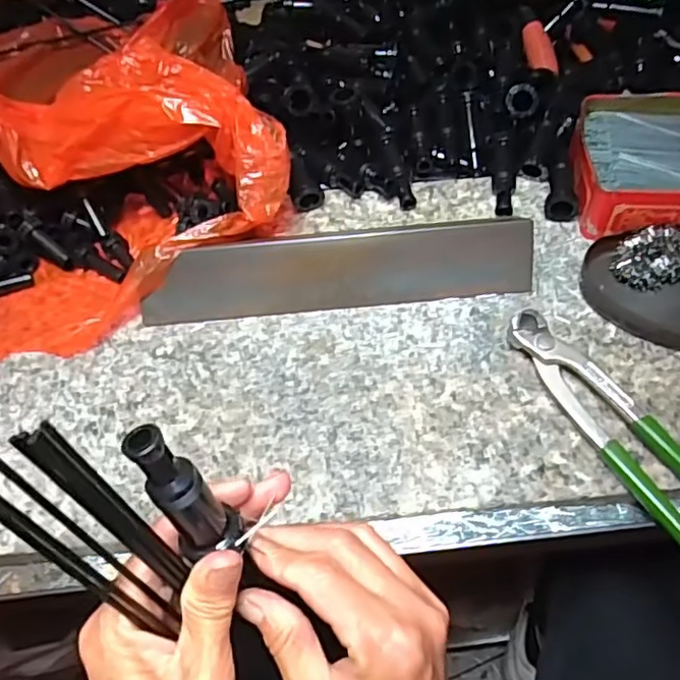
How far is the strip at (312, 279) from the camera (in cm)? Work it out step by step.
Opposite edges: (151, 291), (532, 256)
Actual size: about 26.3 cm
Size in pixels = sqrt((532 - 151)^2 + (291 - 256)^2) = 383 px
Focal length: about 640 px
Depth = focal length * actual size / size in pixels = 640 * 26.3 / 383 = 43.9 cm
